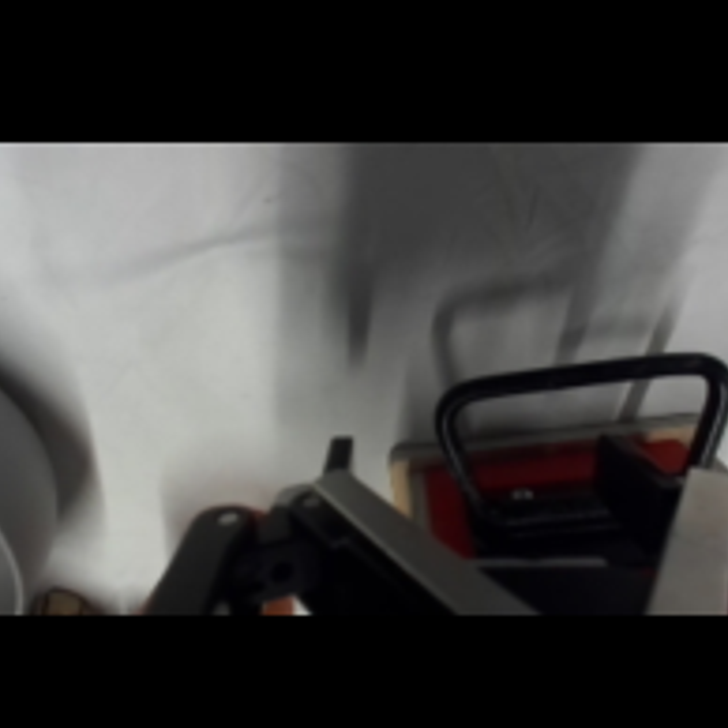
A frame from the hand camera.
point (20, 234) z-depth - 184 millimetres
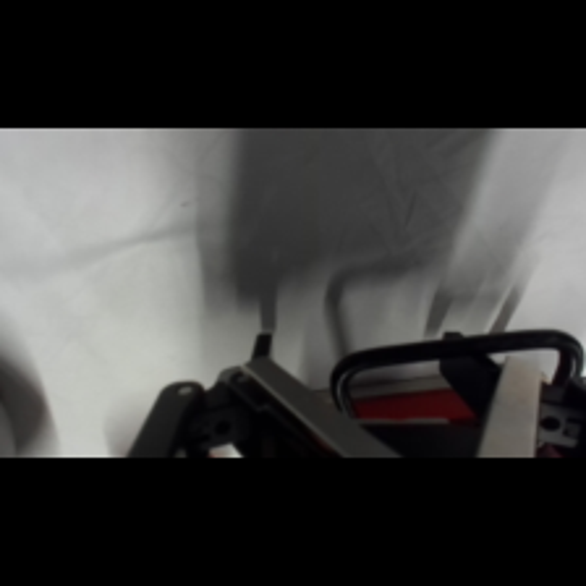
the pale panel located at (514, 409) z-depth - 83 millimetres
